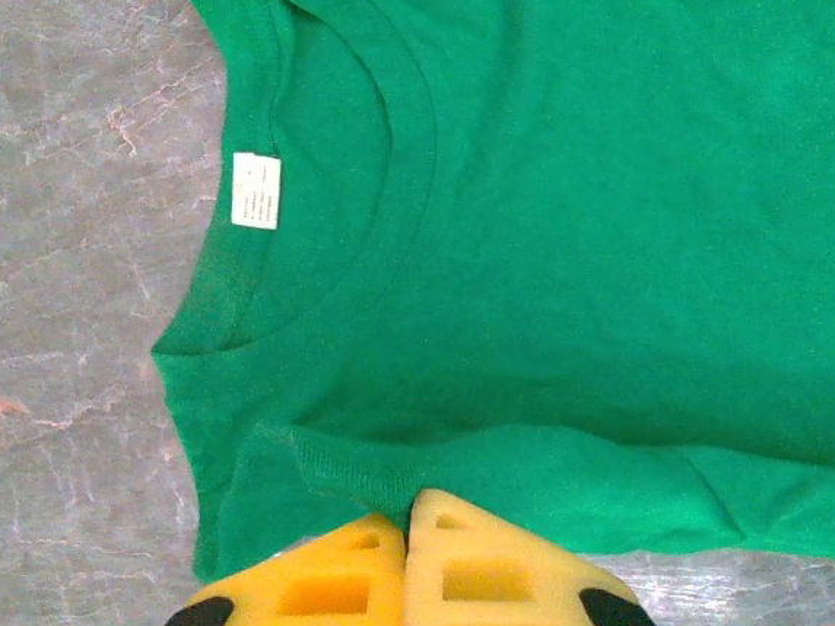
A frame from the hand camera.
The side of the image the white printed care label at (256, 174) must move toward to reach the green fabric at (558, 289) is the right.
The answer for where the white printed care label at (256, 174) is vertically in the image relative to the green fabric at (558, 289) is up.
